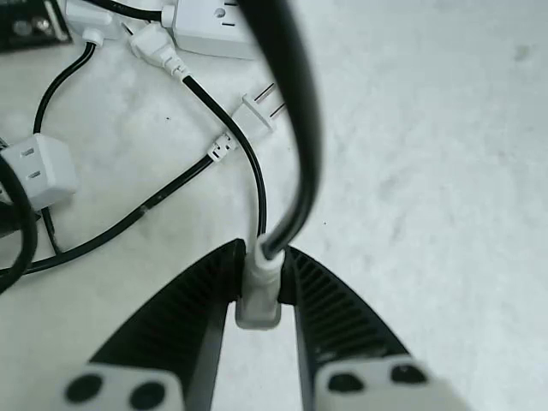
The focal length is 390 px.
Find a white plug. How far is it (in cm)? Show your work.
Location: (40, 160)
Opposite edges: (28, 139), (59, 201)
Size in pixels = √((59 − 28)² + (201 − 139)²) = 69 px
Actual size ≈ 3.2 cm
Depth = focal length × actual size / size in pixels = 390 × 3.2 / 69 = 18.1 cm
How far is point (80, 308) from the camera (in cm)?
20.0
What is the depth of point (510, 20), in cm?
22.7
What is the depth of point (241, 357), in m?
0.19
